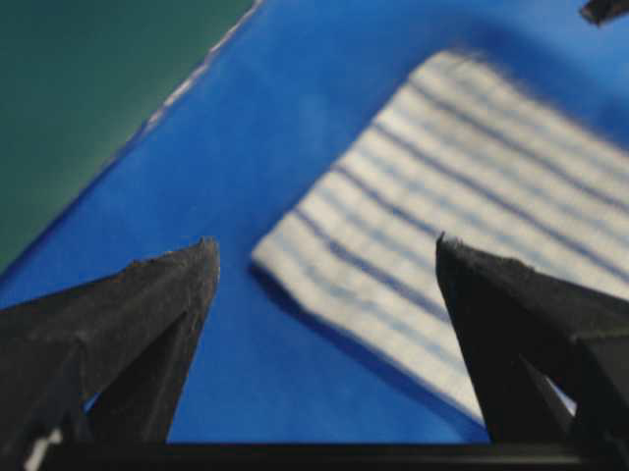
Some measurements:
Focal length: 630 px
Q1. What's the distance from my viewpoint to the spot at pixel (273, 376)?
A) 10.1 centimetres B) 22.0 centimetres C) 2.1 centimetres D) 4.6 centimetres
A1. B)

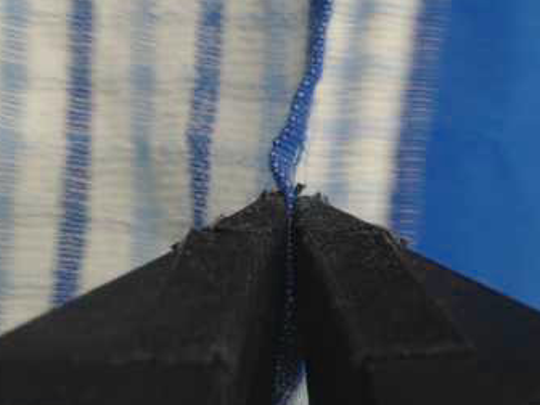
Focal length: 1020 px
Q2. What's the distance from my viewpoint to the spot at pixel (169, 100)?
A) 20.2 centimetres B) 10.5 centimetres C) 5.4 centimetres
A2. A)

